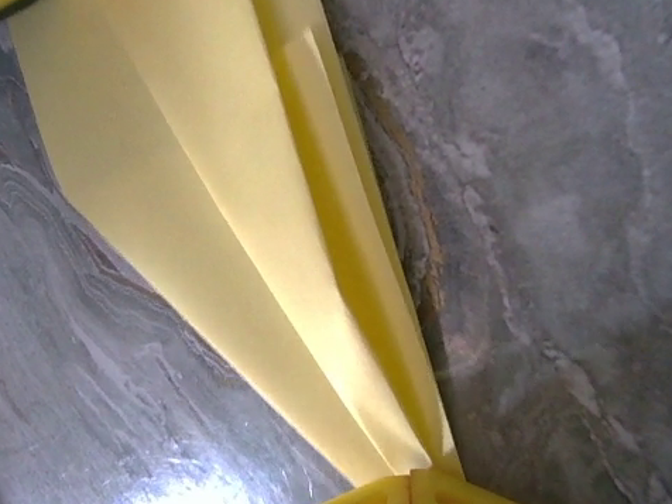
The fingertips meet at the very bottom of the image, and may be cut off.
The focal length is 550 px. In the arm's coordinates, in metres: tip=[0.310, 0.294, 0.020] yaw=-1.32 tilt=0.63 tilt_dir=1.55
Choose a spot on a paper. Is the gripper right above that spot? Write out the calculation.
Paper: at (198, 122)
Going straight down, the gripper lands at: (424, 490)
Error right in the image ~ -0.043 m
Error up in the image ~ 0.063 m
Image right, in the arm's axes = (cos(yaw), sin(yaw)) = (cos(-1.32), sin(-1.32)) = (0.248, -0.969)
Image up, in the arm's axes = (-sin(yaw), cos(yaw)) = (0.969, 0.248)
Move = error right * image right + error up * image up = -0.043 * (0.248, -0.969) + 0.063 * (0.969, 0.248) = (0.050, 0.057) m
Target = tip + move = (0.310, 0.294) + (0.050, 0.057) = (0.360, 0.351) m
Distance to move = sqrt(0.050**2 + 0.057**2) = 0.076 m
Lined up (within 0.02 m)? 0.076 >= 0.02, so no
